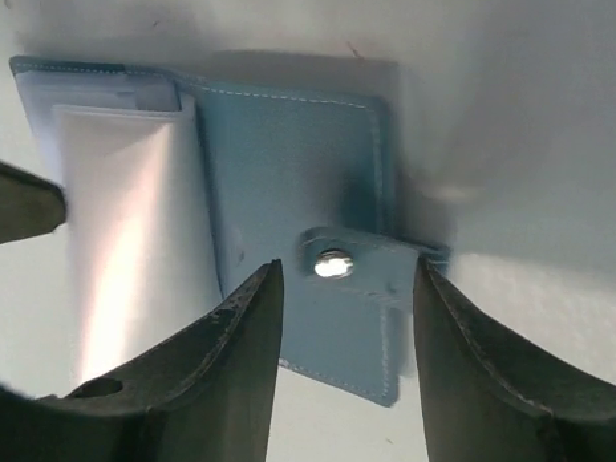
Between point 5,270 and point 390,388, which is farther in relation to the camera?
point 5,270

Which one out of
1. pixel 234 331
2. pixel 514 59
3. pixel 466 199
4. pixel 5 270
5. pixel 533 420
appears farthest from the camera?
pixel 5 270

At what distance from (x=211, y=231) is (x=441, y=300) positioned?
0.11 m

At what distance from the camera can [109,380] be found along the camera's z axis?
0.08 meters

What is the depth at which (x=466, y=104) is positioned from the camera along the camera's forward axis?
13.3 cm

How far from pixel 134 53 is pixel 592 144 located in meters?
0.14

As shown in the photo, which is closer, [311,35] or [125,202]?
[311,35]

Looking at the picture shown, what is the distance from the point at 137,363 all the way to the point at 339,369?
4.95 inches

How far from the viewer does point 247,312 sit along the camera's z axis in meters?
0.11

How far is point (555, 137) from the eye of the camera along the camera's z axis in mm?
125

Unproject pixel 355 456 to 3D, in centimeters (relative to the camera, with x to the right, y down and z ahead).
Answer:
(1.9, 8.9, 22.9)

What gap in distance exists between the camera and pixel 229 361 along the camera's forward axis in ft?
0.28

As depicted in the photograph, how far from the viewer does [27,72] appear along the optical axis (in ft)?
0.73

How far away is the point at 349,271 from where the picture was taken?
6.70 inches

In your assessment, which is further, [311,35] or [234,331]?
[311,35]

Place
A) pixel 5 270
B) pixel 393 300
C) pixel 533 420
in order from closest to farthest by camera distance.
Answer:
pixel 533 420 → pixel 393 300 → pixel 5 270

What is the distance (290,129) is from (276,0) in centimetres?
3.5

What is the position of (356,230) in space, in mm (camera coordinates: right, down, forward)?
(14, 0, 165)

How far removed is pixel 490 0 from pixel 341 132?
0.170 ft

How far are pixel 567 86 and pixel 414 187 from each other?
0.05 metres

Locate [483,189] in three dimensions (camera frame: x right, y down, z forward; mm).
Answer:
(45, -11, 141)

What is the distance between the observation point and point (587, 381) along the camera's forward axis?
0.243 feet

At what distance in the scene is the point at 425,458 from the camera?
0.21 metres
